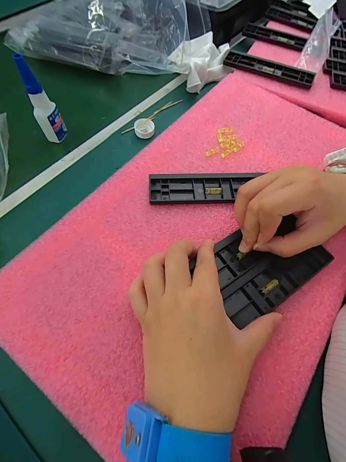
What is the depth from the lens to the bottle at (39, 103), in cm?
30.7
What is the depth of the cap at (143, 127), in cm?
35.2
